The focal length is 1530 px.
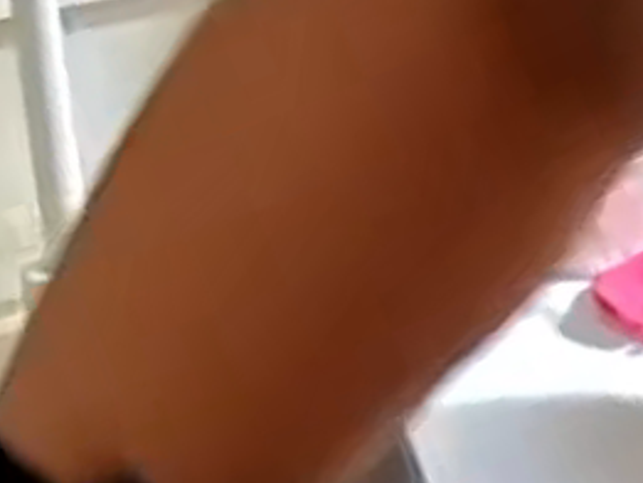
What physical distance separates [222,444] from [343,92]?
0.234 feet

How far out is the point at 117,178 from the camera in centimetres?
31.8

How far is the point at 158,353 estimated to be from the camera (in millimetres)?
297

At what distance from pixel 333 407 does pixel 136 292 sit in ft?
0.146

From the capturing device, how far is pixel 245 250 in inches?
11.37

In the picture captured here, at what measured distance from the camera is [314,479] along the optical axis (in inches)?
11.92

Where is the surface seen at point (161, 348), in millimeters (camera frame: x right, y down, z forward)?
(-30, 21, 297)

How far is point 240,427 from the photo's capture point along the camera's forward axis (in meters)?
0.295

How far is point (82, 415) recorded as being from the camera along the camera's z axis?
12.01 inches

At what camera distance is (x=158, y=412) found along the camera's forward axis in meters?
0.297

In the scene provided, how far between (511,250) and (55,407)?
0.096 meters

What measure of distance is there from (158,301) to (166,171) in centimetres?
2.6

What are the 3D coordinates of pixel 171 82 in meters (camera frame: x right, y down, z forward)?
(-0.030, -0.032, 0.311)

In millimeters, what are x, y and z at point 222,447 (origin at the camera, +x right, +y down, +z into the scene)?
(-19, 39, 296)

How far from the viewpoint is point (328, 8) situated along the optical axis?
28.2 cm

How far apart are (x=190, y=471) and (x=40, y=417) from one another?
3.6cm

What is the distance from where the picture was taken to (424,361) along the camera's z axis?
0.993 ft
